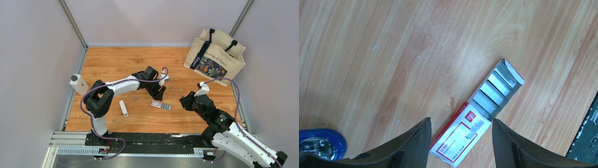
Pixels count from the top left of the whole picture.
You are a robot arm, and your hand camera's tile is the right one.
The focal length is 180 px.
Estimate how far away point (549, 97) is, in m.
0.242
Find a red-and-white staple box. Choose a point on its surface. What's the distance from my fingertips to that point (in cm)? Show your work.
Where the fingertips would meet: at (461, 122), depth ≈ 14.9 cm
Red-and-white staple box: at (476, 120), depth ≈ 19.9 cm
Forward = object depth - fingertip depth = 19.9 - 14.9 = 5.0 cm
Right of the fingertips ≈ 1.7 cm
Down from the fingertips ≈ 0.4 cm
Straight-line distance = √(forward² + right² + down²) = √(5.0² + 1.7² + 0.4²) = 5.3 cm
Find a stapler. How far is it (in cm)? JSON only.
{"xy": [313, 142], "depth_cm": 15.3}
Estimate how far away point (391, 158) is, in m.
0.069
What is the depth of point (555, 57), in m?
0.232
